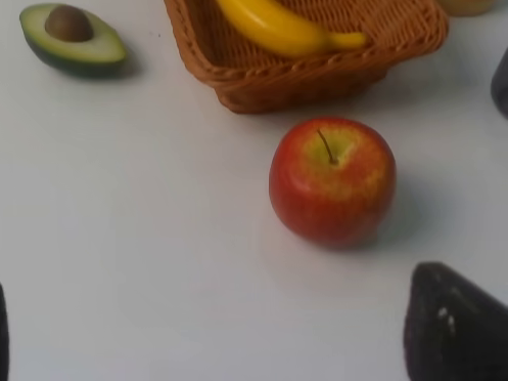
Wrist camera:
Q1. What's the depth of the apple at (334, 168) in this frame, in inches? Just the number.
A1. 15

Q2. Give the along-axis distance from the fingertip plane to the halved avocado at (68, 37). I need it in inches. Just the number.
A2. 15

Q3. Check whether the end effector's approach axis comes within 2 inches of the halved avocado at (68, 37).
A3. Nope

